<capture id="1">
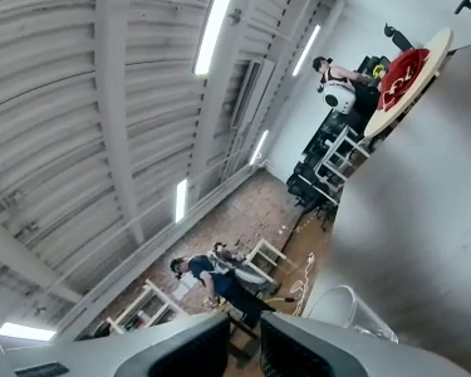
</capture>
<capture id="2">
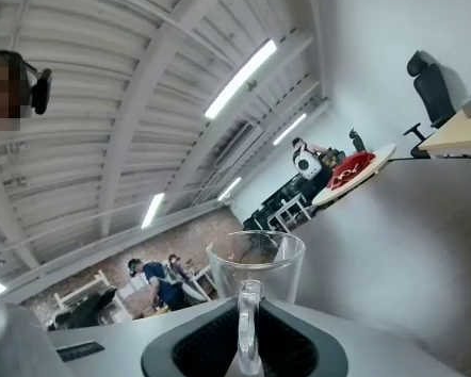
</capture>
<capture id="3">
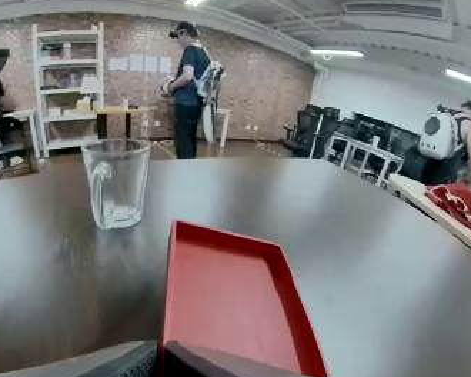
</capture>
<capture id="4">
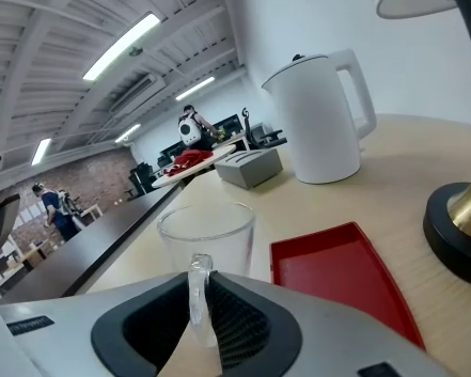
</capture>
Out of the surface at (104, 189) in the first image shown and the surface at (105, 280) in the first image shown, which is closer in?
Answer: The surface at (104, 189) in the first image shown
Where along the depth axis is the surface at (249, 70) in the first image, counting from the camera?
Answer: 3.65 m
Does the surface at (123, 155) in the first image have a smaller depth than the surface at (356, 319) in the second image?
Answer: No
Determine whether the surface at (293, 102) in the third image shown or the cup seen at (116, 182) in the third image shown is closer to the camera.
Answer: The cup seen at (116, 182) in the third image shown
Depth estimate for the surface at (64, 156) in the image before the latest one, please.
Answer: 2.98 m
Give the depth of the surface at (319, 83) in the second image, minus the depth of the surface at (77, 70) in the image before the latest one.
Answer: 0.92 m
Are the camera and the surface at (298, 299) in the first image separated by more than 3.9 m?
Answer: No
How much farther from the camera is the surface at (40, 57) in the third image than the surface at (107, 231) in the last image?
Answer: 1.78 m
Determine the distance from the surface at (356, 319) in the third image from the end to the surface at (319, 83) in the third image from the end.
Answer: 5.34 m
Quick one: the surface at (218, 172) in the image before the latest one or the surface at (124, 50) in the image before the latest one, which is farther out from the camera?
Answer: The surface at (124, 50) in the image before the latest one
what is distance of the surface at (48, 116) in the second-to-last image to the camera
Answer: 2.80 m
